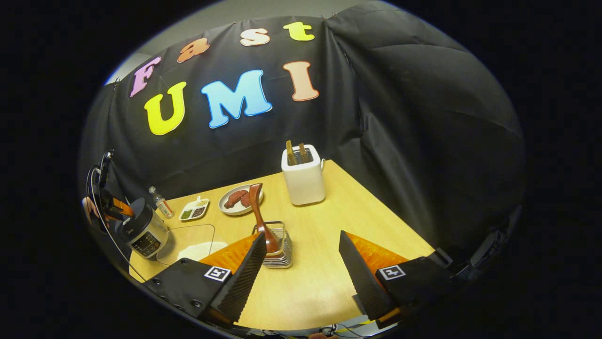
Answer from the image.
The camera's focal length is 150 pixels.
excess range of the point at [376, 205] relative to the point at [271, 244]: 157 mm
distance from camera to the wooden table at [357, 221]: 391 mm
